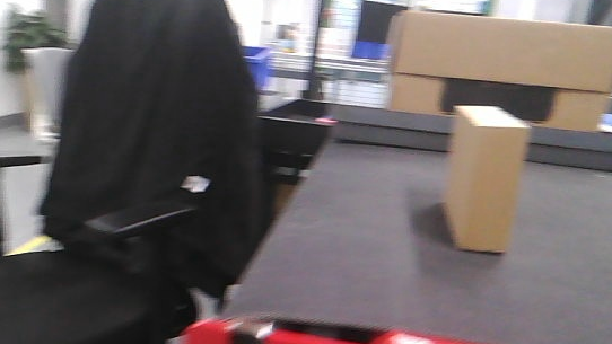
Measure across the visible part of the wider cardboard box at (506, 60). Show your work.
Actual size ≈ 17.2 cm
Edges: (503, 105), (510, 19)
Size in the image = √((510 - 503)² + (105 - 19)²) = 86 px
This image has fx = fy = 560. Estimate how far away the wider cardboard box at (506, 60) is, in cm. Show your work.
Depth = focal length × actual size / size in the image = 560 × 17.2 / 86 = 112.0 cm
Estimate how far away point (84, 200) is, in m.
1.299
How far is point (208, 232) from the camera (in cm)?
130.3
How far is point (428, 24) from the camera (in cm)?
115.0
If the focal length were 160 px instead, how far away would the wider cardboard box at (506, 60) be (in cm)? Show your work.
Depth = focal length × actual size / size in the image = 160 × 17.2 / 86 = 32.0 cm
